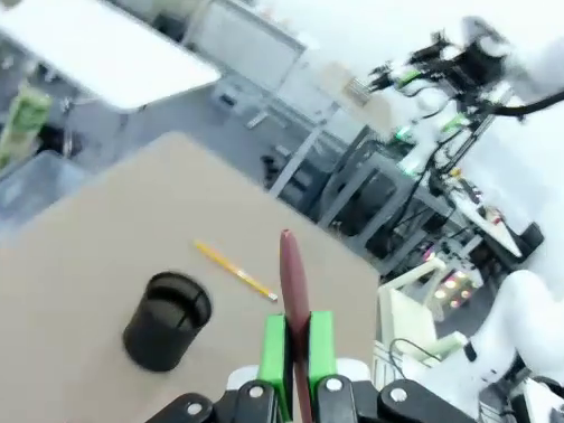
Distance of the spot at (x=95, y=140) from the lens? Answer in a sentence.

The range from the camera to the spot at (x=95, y=140) is 2.25 m.

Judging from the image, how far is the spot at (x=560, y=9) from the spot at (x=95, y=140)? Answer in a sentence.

A straight line from the spot at (x=560, y=9) to the spot at (x=95, y=140) would be 4.27 m long.

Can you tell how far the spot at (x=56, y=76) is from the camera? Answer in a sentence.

Relative to the camera, the spot at (x=56, y=76) sits at a depth of 2.47 m.

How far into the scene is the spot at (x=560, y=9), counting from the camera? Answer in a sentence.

The z-distance from the camera to the spot at (x=560, y=9) is 3.03 m.

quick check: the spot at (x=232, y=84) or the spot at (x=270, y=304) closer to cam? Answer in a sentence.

Of the spot at (x=232, y=84) and the spot at (x=270, y=304), the one in front from the camera's view is the spot at (x=270, y=304).

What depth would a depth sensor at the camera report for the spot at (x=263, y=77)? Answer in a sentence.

From the lens, the spot at (x=263, y=77) is about 3.94 m away.

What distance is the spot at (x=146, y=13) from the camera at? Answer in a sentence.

The distance from the camera to the spot at (x=146, y=13) is 3.96 m.

